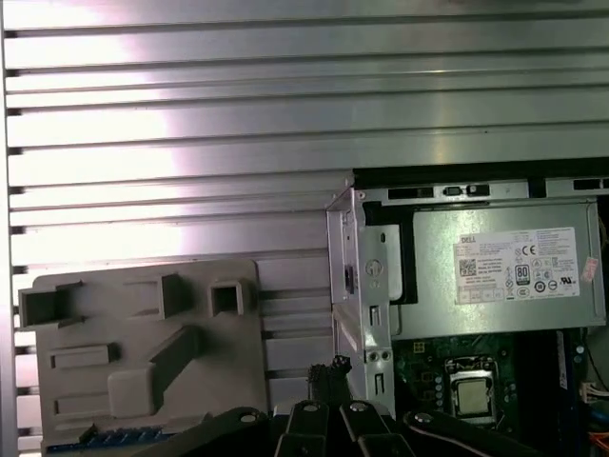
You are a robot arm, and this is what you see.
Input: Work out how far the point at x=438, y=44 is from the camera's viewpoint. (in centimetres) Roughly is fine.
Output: The range from the camera to the point at x=438, y=44 is 39 centimetres.
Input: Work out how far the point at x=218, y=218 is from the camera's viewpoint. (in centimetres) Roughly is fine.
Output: The range from the camera to the point at x=218, y=218 is 38 centimetres.
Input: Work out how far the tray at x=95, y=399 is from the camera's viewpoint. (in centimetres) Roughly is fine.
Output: The range from the camera to the tray at x=95, y=399 is 35 centimetres.
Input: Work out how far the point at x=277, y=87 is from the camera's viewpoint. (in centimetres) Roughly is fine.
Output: The range from the camera to the point at x=277, y=87 is 39 centimetres.
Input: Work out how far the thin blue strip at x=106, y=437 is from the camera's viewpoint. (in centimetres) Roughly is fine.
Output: The range from the camera to the thin blue strip at x=106, y=437 is 35 centimetres.
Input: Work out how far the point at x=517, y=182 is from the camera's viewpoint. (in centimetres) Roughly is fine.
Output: The range from the camera to the point at x=517, y=182 is 22 centimetres.
